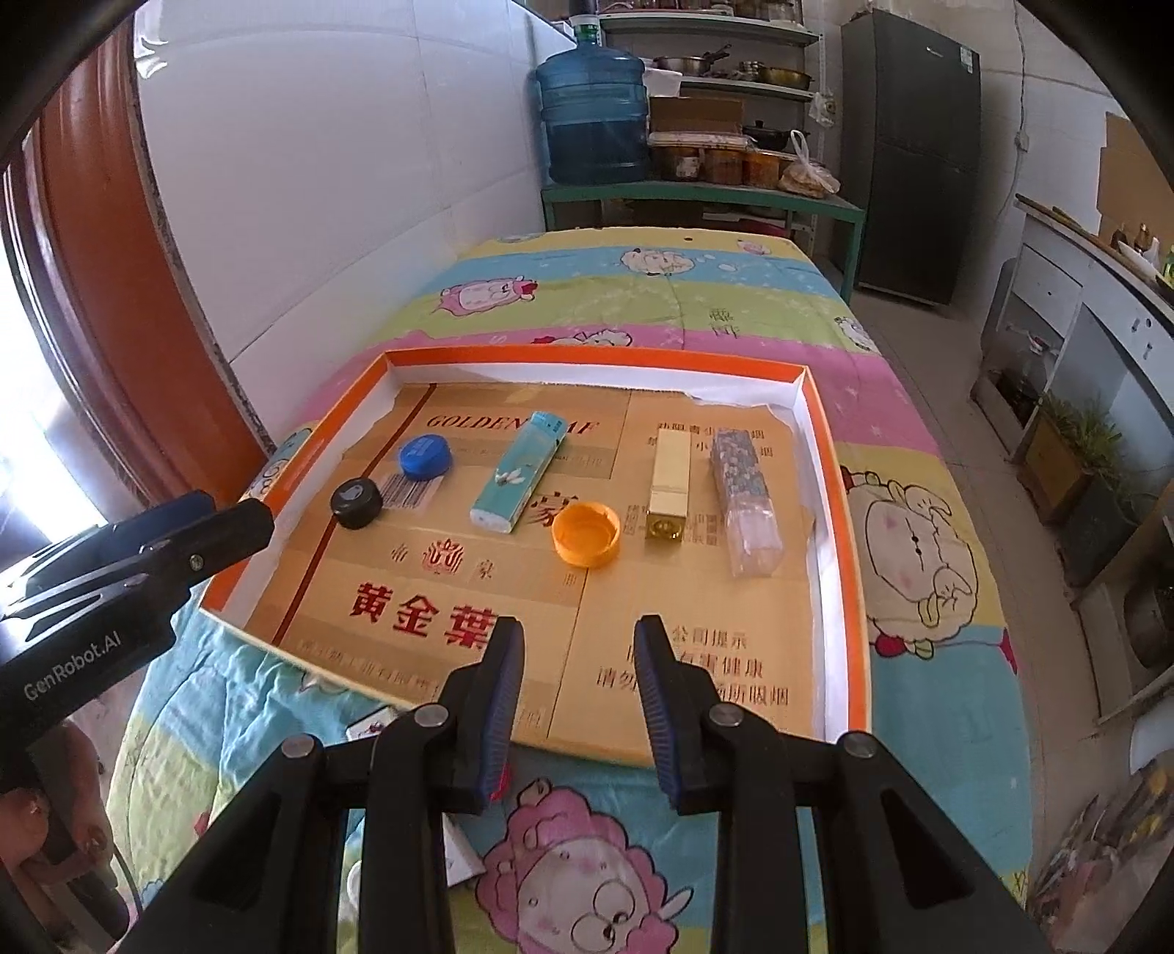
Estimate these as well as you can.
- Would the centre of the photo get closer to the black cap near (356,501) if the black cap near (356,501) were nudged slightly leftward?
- No.
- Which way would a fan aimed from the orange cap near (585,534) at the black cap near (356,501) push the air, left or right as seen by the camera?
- Left.
